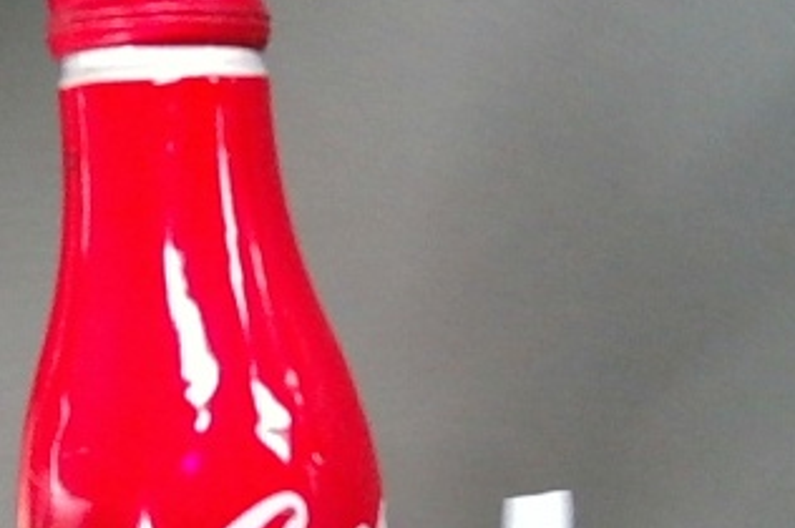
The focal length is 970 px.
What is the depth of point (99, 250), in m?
0.11
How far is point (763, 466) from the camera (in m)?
0.30
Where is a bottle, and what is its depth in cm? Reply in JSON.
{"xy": [202, 506], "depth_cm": 10.9}
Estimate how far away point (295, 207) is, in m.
0.29
